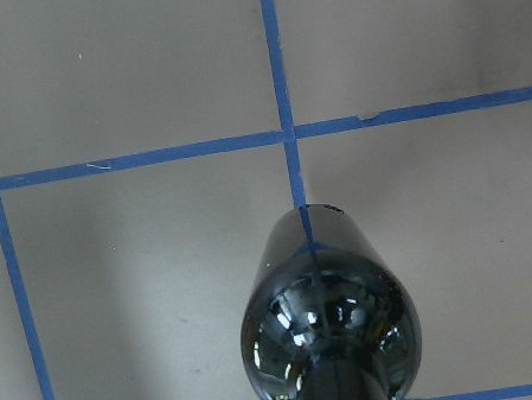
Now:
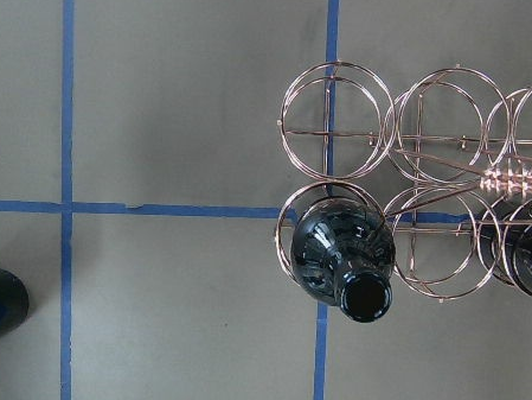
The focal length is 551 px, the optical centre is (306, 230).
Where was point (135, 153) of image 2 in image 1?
[360, 49]
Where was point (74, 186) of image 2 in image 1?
[292, 107]
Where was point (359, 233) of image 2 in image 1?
out of view
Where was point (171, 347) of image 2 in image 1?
[438, 278]
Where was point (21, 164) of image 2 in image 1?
[226, 92]
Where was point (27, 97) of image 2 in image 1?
[218, 7]
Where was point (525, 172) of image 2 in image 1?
out of view
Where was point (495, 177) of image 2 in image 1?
out of view
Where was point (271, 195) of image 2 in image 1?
out of view
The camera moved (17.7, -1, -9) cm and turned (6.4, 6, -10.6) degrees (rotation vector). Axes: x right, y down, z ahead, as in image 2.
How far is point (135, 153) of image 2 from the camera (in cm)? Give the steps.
Same point in image 1: (360, 49)
Lens distortion: small
Without the rotation = (360, 49) rotated by (-6.4, -6, 10.6) degrees = (327, 123)
Disparity in x = 327 − 135 = 192 px
Pixels from centre = 327 − 306 = 21 px
Depth = (focal length × move right − pixels from centre × move ahead) / disparity = (551 × 17.7 − 21 × (-9)) / 192 = (9752.7 − (-189)) / 192 = 9941.7 / 192 = 51.8 cm
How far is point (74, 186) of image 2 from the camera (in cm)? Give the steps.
Same point in image 1: (292, 107)
Lens distortion: small
Without the rotation = (292, 107) rotated by (-6.4, -6, 10.6) degrees = (252, 164)
Disparity in x = 252 − 74 = 178 px
Pixels from centre = 252 − 306 = -54 px
Depth = (focal length × move right − pixels from centre × move ahead) / disparity = (551 × 17.7 − (-54) × (-9)) / 178 = (9752.7 − 486) / 178 = 9266.7 / 178 = 52.1 cm
